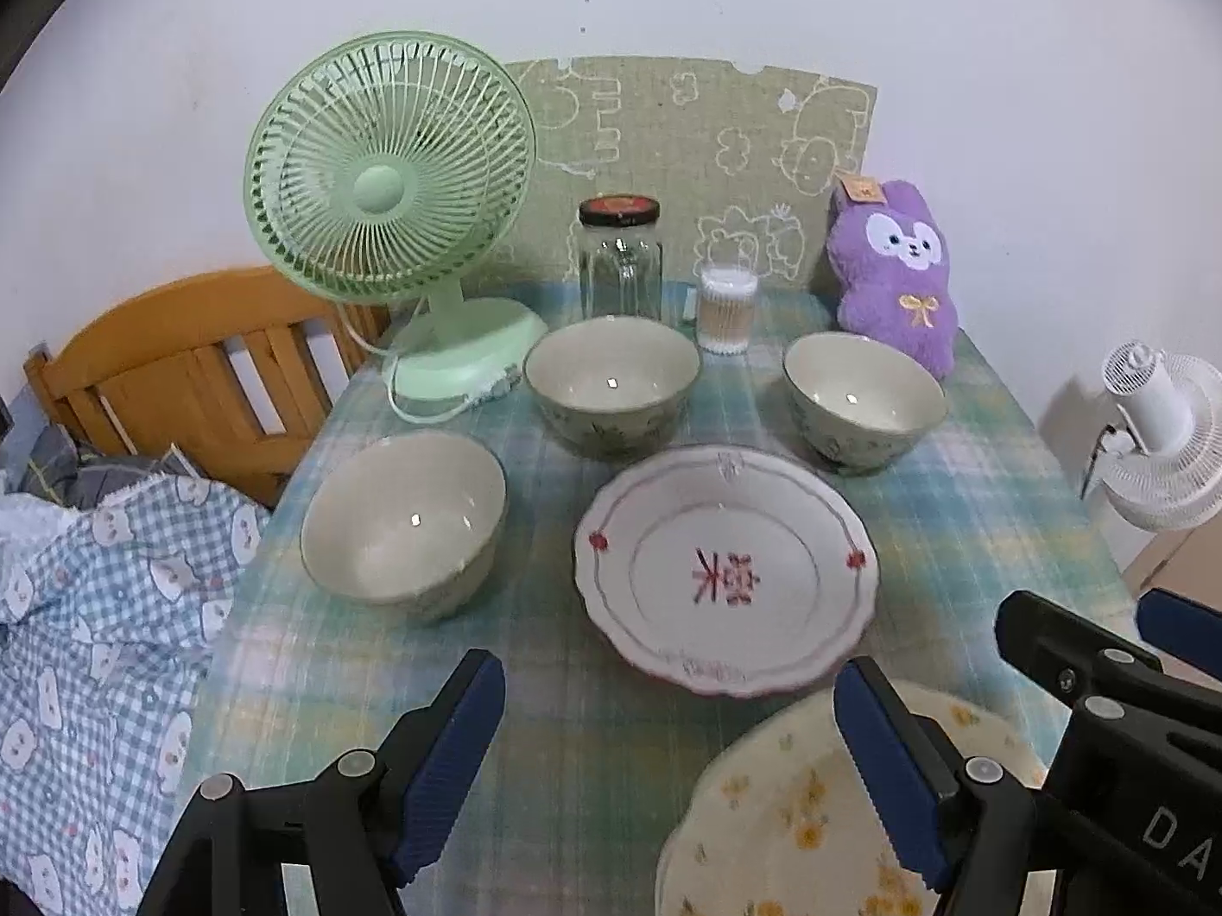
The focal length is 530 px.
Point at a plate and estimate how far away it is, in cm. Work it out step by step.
Position in the image: (725, 570)
Edge pixels: (576, 571), (877, 571)
Apparent size = 877 − 576 = 301 px
Real size ≈ 17.2 cm
Distance from the camera = focal length × real size / apparent size = 530 × 17.2 / 301 = 30.3 cm
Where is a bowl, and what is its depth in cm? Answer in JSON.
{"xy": [403, 523], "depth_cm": 30.6}
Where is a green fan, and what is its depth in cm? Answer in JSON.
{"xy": [389, 161], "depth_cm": 24.5}
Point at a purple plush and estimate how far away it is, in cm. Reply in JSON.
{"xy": [888, 254], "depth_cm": 44.1}
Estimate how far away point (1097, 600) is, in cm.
31.3
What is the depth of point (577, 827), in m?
0.224
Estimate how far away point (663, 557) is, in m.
0.326
